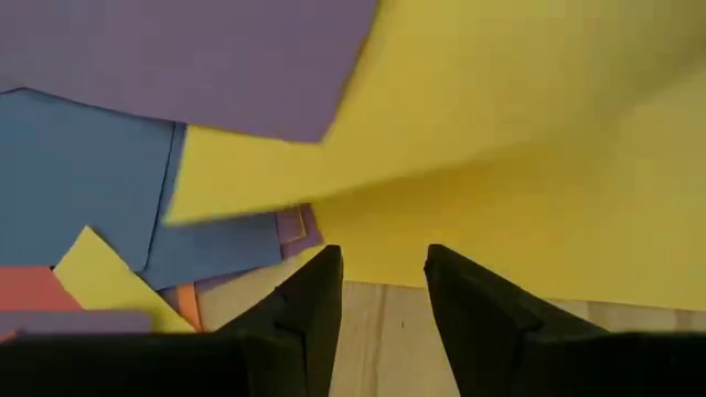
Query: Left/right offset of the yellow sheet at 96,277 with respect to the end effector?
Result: Close to 20.3 centimetres left.
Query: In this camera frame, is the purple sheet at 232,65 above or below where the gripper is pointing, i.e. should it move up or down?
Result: That's a move up.
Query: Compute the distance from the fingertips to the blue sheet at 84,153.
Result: That's about 29.6 centimetres.
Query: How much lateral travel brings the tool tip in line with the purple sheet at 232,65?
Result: It's 10.9 centimetres left.
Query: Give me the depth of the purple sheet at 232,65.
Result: Depth: 28.1 centimetres.
